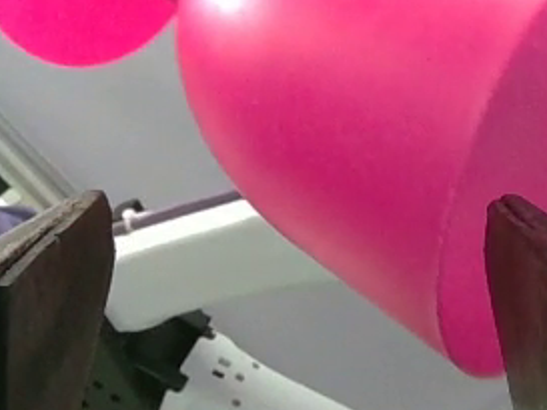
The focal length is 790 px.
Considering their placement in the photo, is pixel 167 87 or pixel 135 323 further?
pixel 167 87

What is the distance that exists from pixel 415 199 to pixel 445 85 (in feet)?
0.059

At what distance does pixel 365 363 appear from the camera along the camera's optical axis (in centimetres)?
85.8

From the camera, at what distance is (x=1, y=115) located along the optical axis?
2.727 feet

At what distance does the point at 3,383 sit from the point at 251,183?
2.64 inches

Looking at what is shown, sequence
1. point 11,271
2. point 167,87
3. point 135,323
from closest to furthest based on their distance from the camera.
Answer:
point 11,271
point 135,323
point 167,87

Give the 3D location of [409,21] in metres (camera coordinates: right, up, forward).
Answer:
(0.022, 0.029, 0.121)

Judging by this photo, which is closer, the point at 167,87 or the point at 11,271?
the point at 11,271

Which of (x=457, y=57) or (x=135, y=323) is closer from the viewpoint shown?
(x=457, y=57)

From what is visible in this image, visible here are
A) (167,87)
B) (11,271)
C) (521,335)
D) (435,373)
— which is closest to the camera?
(11,271)

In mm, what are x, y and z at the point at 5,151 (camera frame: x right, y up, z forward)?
(-272, 57, 821)

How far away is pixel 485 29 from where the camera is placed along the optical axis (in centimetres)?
11.2

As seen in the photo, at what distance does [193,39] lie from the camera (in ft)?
0.523

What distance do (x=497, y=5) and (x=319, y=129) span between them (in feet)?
0.119

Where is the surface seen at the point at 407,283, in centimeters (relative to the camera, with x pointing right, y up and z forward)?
(2.2, -1.2, 12.8)

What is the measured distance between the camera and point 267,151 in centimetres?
14.4

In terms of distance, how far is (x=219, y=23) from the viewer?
0.152 metres

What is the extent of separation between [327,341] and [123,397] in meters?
0.383

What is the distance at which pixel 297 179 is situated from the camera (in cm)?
14.0

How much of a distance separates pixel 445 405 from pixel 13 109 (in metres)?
0.551

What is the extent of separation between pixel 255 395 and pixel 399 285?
0.402 m

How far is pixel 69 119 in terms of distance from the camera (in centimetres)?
81.5

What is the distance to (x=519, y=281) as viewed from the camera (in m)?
0.124
